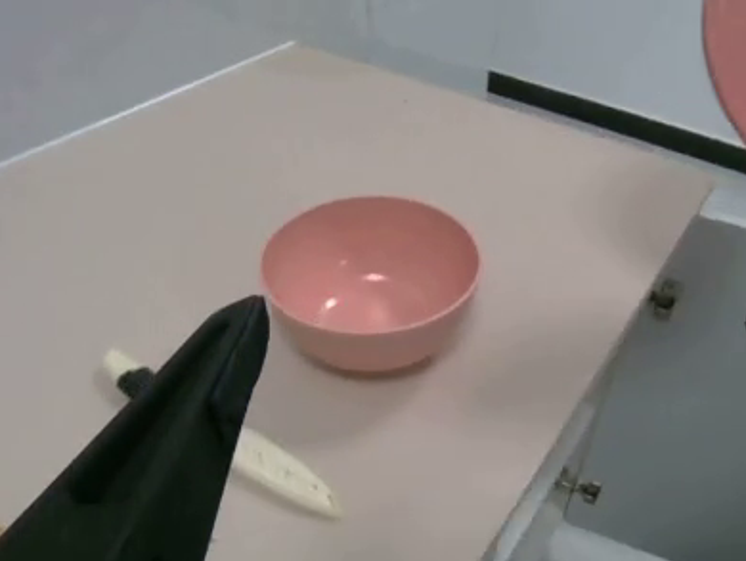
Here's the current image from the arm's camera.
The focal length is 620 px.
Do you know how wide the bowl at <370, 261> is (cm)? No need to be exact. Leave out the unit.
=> 14
